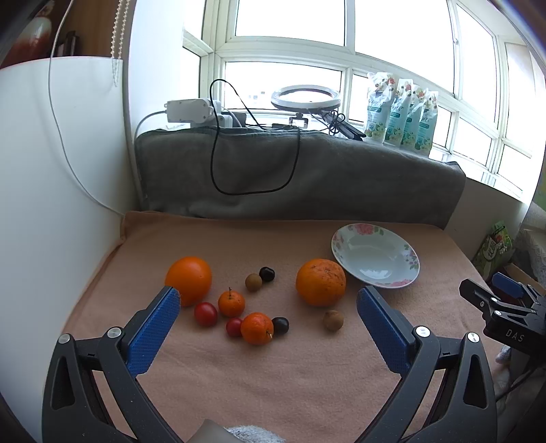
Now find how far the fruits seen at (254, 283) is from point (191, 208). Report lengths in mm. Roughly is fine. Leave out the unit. 238
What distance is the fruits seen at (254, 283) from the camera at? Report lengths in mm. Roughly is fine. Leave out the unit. 302
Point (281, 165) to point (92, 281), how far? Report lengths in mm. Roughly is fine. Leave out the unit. 415
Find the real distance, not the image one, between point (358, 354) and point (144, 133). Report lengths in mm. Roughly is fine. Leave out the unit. 542
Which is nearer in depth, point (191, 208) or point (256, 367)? point (256, 367)
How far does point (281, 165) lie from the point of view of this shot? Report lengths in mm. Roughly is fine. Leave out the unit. 383
